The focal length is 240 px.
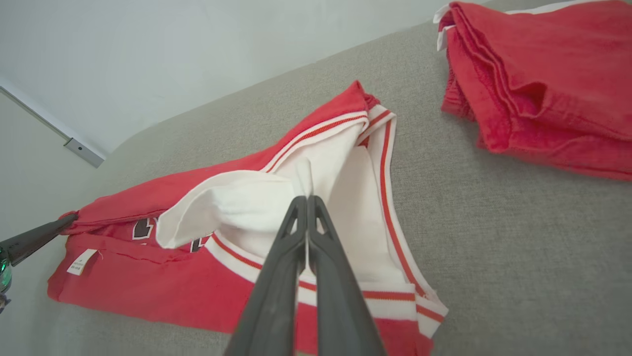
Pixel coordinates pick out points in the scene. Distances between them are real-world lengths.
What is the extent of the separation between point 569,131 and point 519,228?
5.5cm

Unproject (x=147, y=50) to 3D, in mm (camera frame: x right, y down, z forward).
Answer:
(-421, -318, 590)

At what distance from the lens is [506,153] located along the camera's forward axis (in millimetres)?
123

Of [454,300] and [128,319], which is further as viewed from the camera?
[128,319]

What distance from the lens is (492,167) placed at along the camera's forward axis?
0.15m

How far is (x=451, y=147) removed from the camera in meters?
0.17

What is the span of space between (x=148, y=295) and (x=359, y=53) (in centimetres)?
36.0

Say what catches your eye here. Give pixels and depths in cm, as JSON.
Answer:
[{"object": "jersey", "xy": [237, 217], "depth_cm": 14.7}]

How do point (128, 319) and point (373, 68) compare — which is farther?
point (373, 68)

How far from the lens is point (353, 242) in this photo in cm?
14.6

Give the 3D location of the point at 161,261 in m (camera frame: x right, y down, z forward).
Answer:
(-0.137, 0.075, 0.213)

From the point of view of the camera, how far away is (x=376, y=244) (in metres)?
0.14

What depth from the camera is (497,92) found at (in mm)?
135

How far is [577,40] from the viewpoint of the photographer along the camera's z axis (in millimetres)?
151

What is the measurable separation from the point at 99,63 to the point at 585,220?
3.166ft

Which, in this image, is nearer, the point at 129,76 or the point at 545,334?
the point at 545,334

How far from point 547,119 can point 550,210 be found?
0.165ft

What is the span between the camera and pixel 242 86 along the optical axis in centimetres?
62.3
